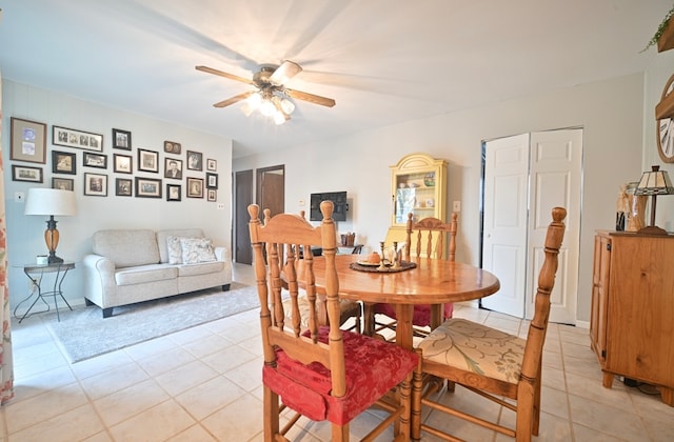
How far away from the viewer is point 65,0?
1700 mm

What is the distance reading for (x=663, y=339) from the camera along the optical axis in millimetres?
1614

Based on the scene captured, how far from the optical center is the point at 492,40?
204cm

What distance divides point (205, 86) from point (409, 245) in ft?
8.33

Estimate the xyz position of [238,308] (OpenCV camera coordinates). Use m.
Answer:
(-1.13, 1.01, 3.21)

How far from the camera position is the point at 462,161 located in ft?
11.2

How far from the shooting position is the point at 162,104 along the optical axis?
335cm

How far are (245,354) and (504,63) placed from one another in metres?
3.21

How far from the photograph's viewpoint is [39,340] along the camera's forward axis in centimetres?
236

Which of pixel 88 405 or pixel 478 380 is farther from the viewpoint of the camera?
pixel 88 405

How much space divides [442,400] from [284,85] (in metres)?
2.70

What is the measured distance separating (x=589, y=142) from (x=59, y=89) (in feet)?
18.2

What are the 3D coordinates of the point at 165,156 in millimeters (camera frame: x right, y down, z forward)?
(-2469, -935, 4027)

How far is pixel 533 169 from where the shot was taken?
292 cm

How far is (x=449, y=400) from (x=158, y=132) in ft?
14.9

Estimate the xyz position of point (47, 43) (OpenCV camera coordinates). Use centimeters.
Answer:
(-224, -137, 216)

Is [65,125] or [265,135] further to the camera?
[265,135]

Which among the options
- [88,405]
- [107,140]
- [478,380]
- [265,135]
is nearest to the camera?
[478,380]

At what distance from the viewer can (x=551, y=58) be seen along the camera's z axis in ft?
7.50

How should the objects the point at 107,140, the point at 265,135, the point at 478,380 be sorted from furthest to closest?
the point at 265,135 → the point at 107,140 → the point at 478,380

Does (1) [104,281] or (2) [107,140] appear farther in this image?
(2) [107,140]

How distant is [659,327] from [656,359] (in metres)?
0.19

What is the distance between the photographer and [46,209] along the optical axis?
9.11 ft
